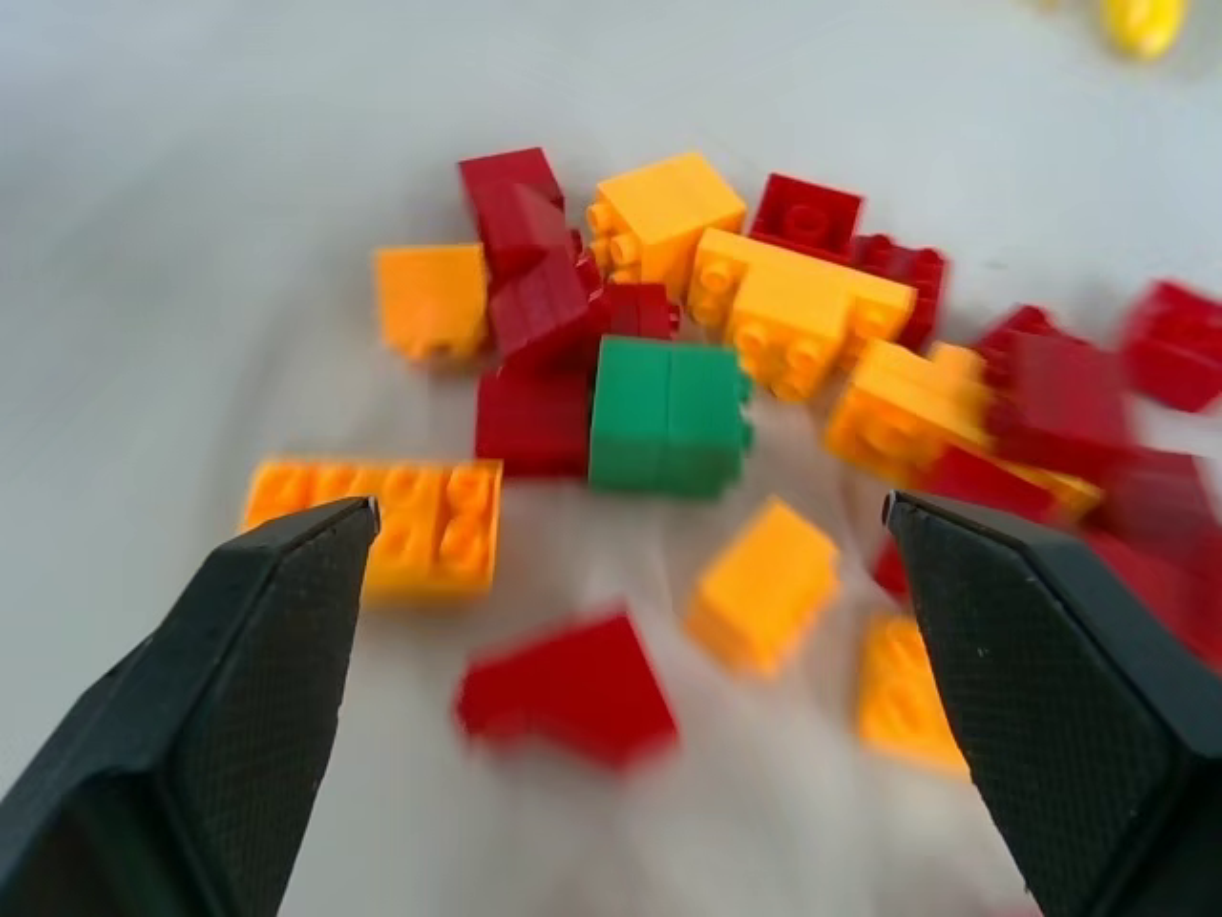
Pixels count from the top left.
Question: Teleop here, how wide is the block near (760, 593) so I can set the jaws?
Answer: Approximately 1.0 inches.

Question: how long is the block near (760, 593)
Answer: Around 1.5 inches long.

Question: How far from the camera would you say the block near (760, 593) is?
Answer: Depth: 6.3 inches.

